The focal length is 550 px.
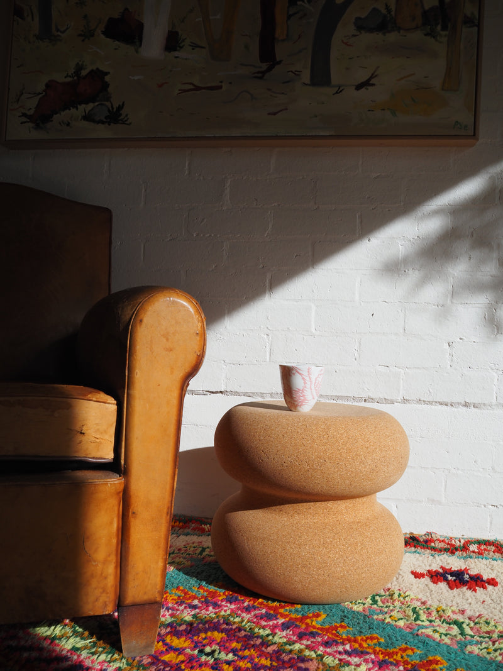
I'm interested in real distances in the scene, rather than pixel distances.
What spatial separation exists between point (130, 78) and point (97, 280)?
780mm

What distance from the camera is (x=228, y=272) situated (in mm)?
1951

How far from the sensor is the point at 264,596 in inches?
53.1

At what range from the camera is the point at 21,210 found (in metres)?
1.71

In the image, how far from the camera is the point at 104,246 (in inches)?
71.4

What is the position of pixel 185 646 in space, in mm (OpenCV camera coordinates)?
(-135, 637, 1118)

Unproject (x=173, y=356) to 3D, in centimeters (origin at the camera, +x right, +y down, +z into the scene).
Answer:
(-16, 4, 110)

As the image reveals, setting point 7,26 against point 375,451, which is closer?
point 375,451

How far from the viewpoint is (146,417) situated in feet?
3.58

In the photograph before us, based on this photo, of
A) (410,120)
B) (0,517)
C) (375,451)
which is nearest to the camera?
(0,517)

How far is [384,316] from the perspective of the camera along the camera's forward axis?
6.17 feet

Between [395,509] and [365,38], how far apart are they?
1603mm

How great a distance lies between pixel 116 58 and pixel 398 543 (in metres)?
1.85

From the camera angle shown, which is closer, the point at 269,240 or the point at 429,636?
the point at 429,636

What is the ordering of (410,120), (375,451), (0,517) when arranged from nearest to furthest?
(0,517) → (375,451) → (410,120)

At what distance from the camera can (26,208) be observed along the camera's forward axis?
1.71 meters

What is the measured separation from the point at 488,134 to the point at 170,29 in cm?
117

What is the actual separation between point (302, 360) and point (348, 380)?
0.57ft

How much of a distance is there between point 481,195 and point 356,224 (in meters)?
0.43

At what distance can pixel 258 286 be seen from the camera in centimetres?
193

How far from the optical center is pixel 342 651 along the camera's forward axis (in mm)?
1112

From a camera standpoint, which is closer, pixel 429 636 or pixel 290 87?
pixel 429 636

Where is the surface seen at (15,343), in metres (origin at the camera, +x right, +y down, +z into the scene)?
(-0.68, 0.02, 1.58)
